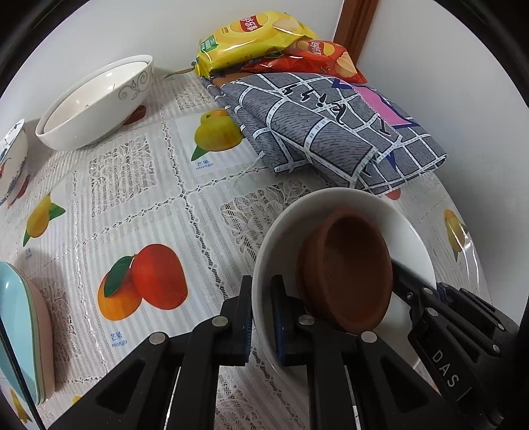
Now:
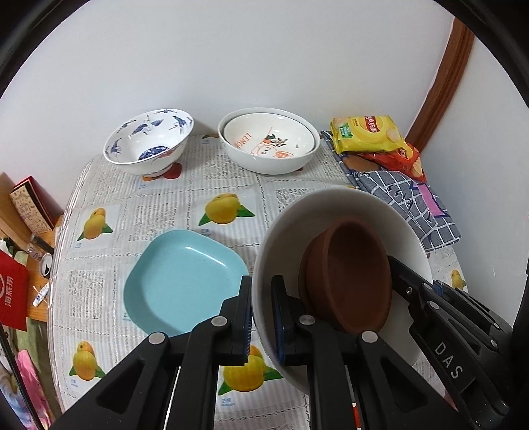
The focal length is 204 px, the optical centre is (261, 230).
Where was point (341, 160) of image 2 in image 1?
[210, 84]
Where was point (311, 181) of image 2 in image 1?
[146, 126]
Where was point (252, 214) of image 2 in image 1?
[63, 209]
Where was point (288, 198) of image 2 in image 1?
[102, 167]
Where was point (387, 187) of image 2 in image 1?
[282, 90]
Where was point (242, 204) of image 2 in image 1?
[53, 201]
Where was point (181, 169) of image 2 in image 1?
[27, 181]
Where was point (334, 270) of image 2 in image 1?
moved
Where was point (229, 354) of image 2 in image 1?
on the gripper
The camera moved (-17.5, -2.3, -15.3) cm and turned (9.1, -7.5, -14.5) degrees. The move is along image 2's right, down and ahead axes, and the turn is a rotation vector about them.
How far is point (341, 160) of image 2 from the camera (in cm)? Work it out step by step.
Same point in image 1: (210, 84)
Lens distortion: too large to triangulate
Depth ≈ 43.0 cm
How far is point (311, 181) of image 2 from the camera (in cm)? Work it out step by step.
Same point in image 1: (146, 126)
Lens distortion: too large to triangulate
Depth ≈ 38.4 cm
